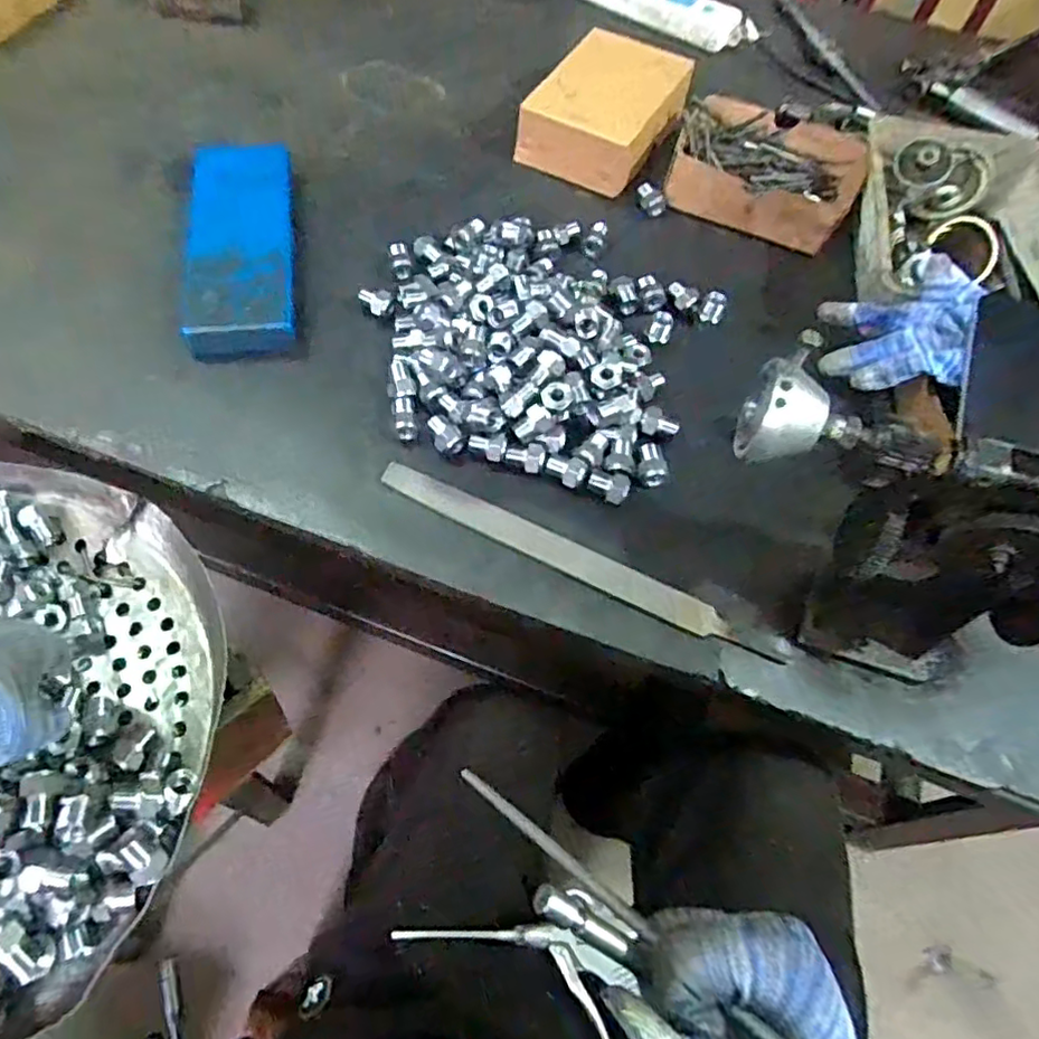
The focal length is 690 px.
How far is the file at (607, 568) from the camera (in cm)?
48.5
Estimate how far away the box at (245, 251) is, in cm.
60.8
